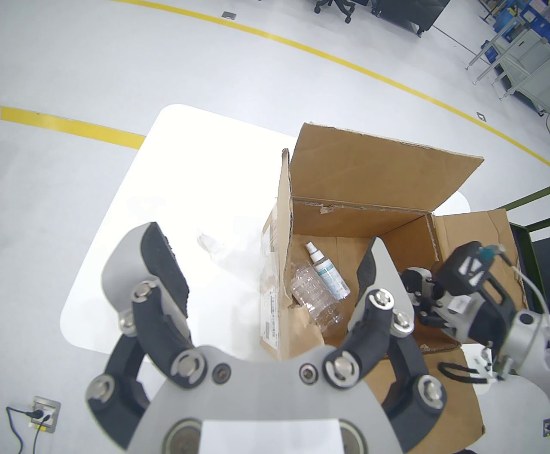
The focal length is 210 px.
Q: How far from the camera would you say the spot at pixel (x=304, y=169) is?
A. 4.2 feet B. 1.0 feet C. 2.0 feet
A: B.
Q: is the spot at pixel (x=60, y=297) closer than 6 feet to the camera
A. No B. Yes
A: B.
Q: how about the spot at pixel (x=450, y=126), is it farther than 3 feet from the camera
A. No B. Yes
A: B.
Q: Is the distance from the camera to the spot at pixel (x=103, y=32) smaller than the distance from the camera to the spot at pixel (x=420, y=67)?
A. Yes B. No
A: A.
